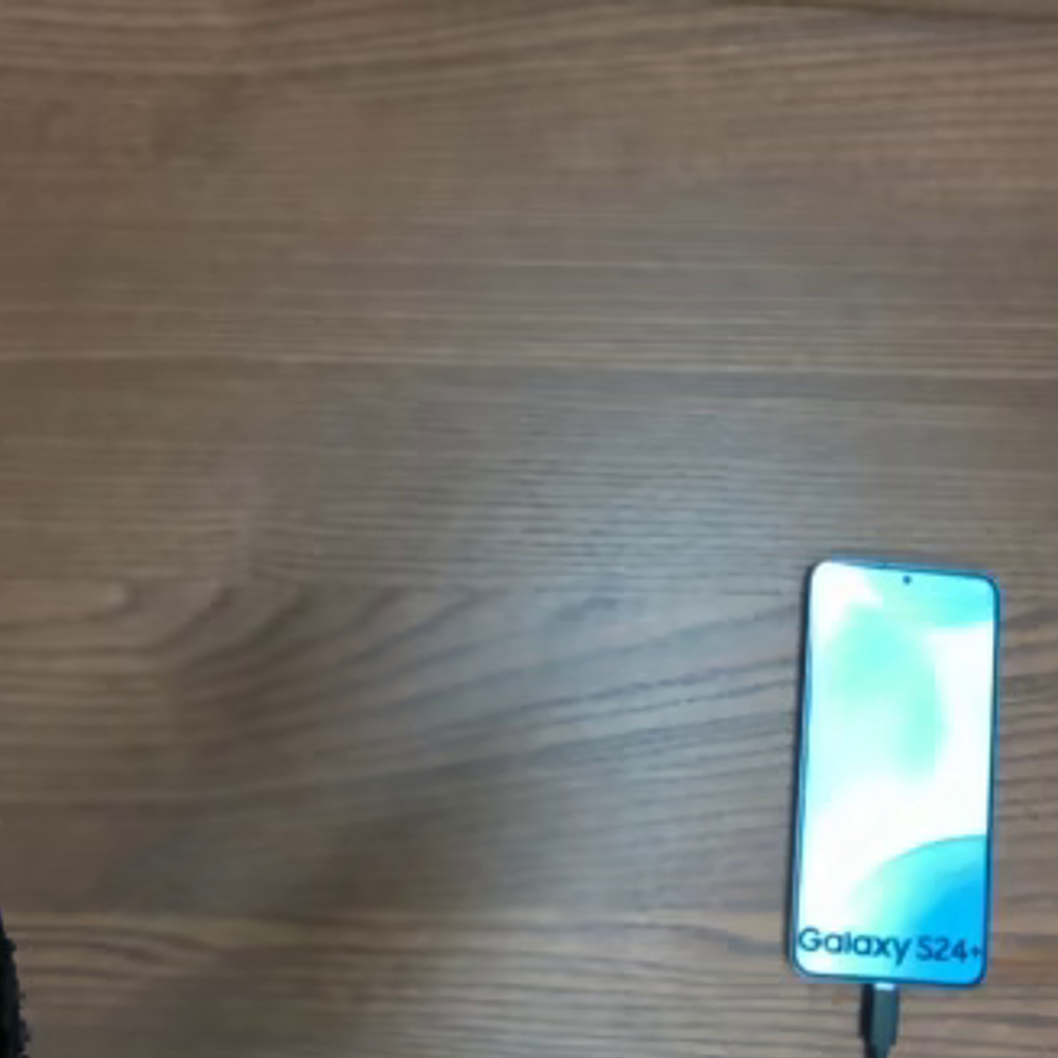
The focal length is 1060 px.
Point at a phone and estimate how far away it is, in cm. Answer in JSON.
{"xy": [904, 619], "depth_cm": 40.8}
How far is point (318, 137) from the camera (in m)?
0.426
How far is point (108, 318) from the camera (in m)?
0.412
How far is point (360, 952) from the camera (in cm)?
39.0
